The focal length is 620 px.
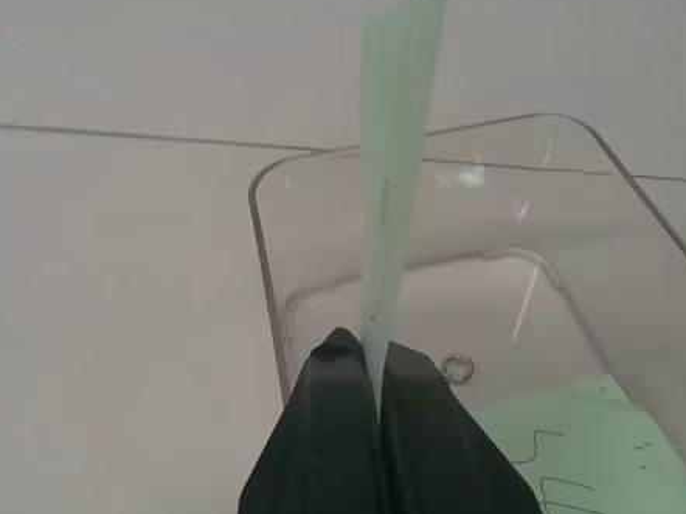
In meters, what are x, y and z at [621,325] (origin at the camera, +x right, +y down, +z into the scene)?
(0.093, 0.023, 0.207)

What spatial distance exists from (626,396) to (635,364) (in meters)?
0.018

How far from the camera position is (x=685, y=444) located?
0.175 metres

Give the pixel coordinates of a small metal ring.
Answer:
[458,370]

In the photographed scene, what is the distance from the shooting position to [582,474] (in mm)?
163

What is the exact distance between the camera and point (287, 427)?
0.230 feet

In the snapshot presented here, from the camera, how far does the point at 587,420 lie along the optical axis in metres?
0.175

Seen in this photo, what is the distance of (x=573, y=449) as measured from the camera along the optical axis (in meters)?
0.169

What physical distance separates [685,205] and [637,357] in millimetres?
79

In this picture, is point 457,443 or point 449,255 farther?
point 449,255

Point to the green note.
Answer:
[404, 160]

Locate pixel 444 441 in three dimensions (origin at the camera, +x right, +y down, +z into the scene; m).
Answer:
(0.011, 0.021, 0.068)

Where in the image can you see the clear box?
(559, 120)

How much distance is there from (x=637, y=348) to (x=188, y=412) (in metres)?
0.146

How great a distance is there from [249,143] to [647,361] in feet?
0.620

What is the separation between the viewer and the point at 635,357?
0.648ft

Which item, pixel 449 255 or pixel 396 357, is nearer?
pixel 396 357

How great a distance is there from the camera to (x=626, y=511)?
156 millimetres

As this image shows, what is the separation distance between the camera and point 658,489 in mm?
159

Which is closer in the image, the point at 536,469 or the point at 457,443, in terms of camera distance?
the point at 457,443
